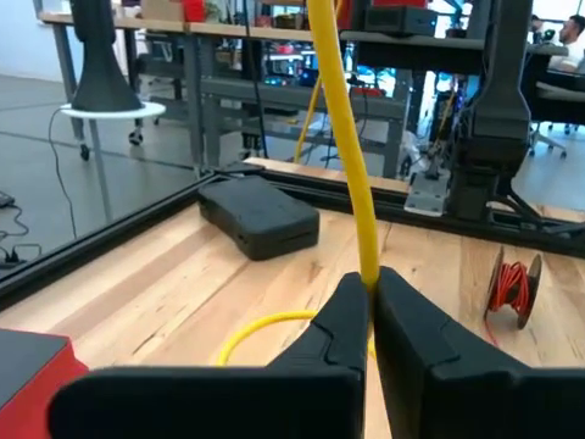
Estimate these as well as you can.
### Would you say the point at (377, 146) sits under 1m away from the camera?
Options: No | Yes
No

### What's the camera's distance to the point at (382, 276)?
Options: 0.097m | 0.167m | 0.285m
0.097m

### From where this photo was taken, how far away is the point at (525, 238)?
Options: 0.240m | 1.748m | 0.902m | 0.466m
0.466m

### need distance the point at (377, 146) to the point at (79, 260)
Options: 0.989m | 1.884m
1.884m

